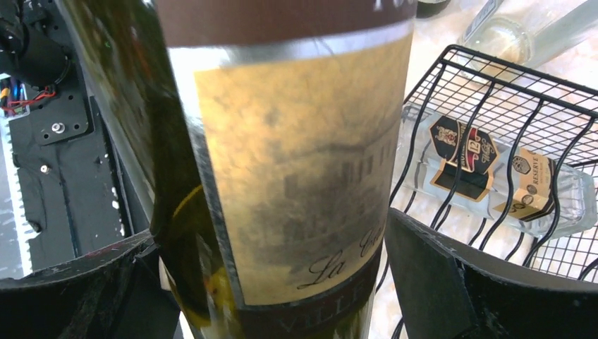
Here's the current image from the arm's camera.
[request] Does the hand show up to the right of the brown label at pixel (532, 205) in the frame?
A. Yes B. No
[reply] B
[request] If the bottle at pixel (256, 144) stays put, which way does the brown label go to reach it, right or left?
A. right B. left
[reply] B
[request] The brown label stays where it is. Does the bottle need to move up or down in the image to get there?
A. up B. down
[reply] B
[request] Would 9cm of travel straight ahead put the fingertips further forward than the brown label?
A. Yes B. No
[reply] A
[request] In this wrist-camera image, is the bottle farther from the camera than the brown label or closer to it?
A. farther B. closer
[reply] B
